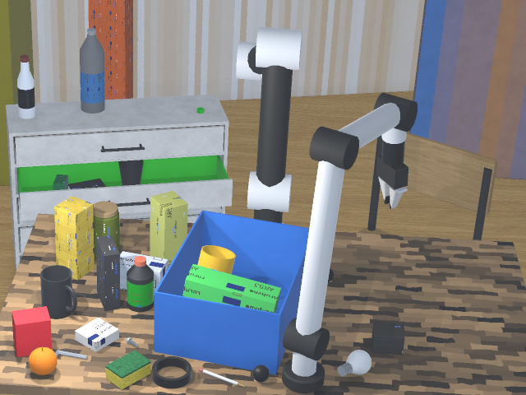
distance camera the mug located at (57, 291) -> 9.8 feet.
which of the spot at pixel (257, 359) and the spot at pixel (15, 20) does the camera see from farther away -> The spot at pixel (15, 20).
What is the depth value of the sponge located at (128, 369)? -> 9.2 feet.
